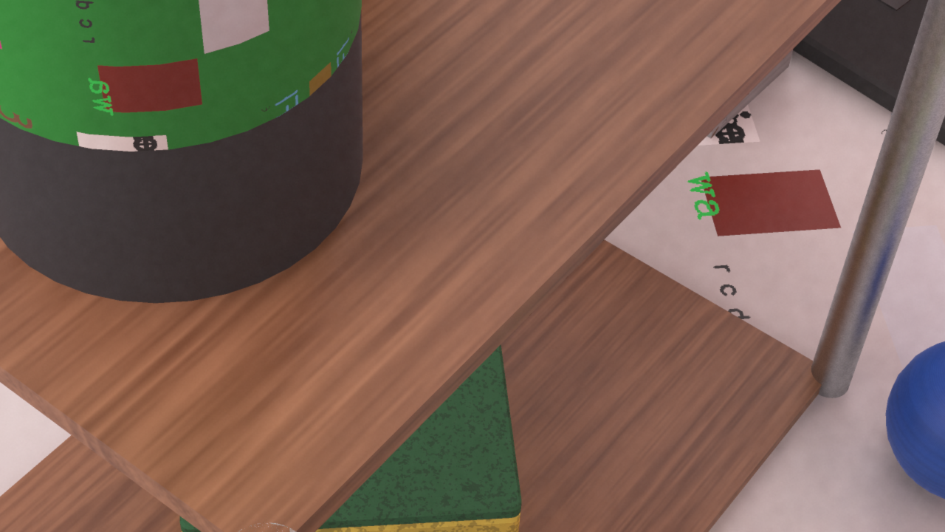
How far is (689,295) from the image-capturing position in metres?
0.63

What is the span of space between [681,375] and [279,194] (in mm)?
331

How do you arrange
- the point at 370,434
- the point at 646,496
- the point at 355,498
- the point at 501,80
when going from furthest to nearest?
the point at 646,496 → the point at 355,498 → the point at 501,80 → the point at 370,434

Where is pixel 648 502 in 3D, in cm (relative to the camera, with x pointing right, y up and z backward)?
(6.0, -8.1, -57.2)

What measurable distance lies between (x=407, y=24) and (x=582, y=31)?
0.126 ft

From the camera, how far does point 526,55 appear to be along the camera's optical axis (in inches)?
14.15

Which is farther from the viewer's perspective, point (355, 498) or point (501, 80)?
point (355, 498)

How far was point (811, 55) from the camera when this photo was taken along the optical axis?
727 mm

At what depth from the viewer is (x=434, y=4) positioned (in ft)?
1.21

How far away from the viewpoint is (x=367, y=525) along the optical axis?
0.54 meters

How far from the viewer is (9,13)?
10.29 inches

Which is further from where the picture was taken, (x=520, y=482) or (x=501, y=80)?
(x=520, y=482)

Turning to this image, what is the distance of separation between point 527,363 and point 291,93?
33.4cm

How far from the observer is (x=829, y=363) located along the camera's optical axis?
1.964 ft

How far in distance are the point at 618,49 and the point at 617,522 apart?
0.24m

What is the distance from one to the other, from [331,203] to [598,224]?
53 millimetres

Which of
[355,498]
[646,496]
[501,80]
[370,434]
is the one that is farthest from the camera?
[646,496]

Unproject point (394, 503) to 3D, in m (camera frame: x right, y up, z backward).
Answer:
(-0.025, -0.076, -0.535)

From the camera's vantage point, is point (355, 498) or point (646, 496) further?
point (646, 496)

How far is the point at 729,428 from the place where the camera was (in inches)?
23.38

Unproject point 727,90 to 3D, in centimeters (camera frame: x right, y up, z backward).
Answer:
(5.4, 3.7, -35.5)

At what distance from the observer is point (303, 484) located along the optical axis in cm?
28.5

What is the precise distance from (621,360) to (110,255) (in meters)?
0.34
